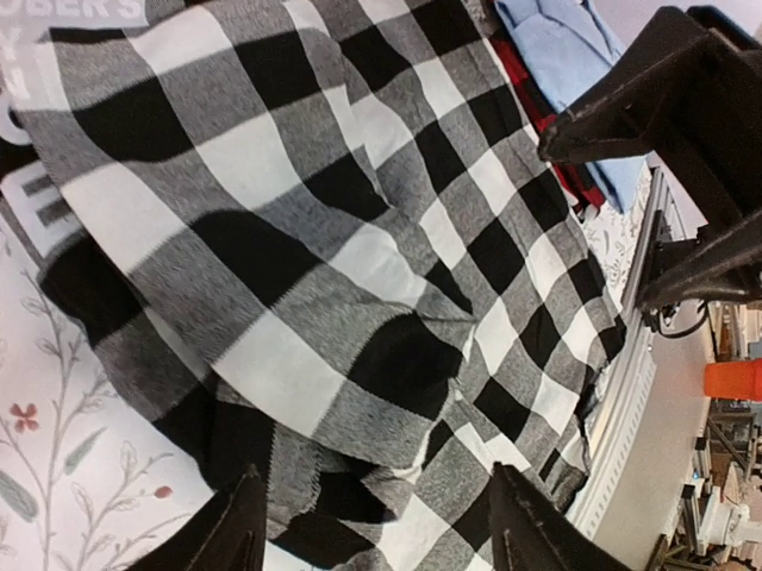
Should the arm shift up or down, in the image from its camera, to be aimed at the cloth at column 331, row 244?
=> up
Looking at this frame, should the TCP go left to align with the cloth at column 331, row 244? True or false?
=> true
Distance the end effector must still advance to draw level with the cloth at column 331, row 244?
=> about 88 mm
